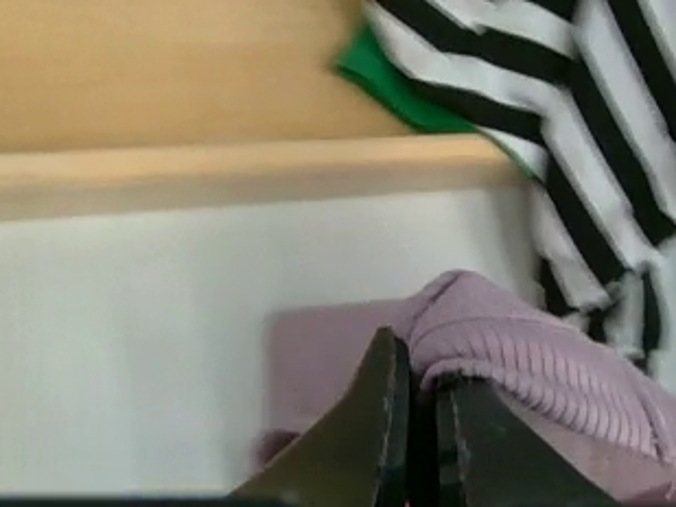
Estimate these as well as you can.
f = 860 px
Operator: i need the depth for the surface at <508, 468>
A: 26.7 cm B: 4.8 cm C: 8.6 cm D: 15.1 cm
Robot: C
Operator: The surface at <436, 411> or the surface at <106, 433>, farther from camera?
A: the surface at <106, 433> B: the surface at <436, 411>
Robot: A
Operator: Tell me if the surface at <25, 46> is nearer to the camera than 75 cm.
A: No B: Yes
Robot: B
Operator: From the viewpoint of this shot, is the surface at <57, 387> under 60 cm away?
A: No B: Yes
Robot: B
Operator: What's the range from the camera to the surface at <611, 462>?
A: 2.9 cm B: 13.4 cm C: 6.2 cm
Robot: B
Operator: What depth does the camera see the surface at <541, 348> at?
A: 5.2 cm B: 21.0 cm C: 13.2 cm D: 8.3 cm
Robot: C
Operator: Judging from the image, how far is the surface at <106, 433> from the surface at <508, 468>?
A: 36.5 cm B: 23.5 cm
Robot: A
